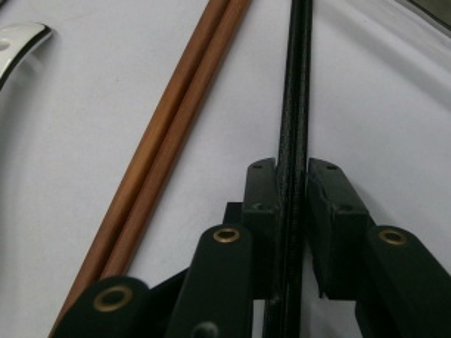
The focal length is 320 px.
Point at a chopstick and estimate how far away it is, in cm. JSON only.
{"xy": [140, 188], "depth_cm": 11.2}
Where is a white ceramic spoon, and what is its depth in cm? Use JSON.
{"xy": [19, 39], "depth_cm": 12.3}
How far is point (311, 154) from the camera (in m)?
0.099
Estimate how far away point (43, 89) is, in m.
0.127
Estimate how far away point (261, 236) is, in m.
0.071
